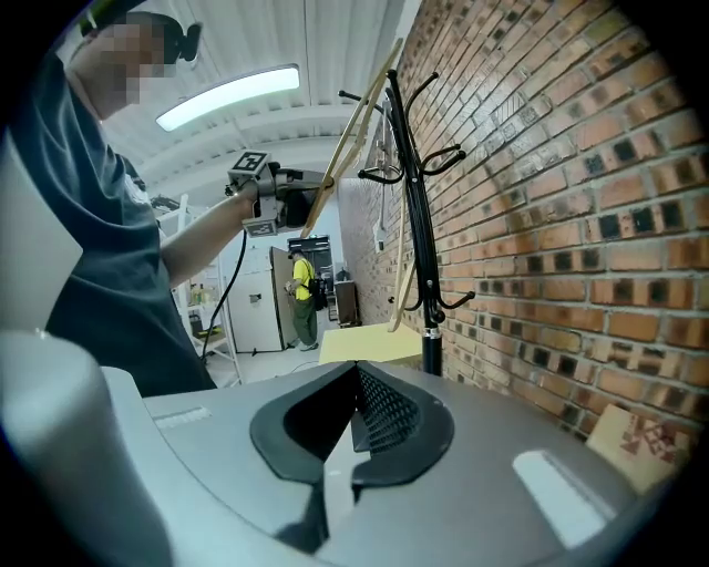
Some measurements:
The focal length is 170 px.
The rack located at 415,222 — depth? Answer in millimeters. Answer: approx. 372 millimeters
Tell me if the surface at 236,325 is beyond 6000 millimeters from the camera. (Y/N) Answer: N
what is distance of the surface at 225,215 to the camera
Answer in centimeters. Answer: approx. 23.4 centimeters
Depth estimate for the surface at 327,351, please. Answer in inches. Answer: approx. 34.9 inches
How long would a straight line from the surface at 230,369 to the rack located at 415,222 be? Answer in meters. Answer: approx. 3.017 meters
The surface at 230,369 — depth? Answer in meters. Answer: approx. 2.005 meters
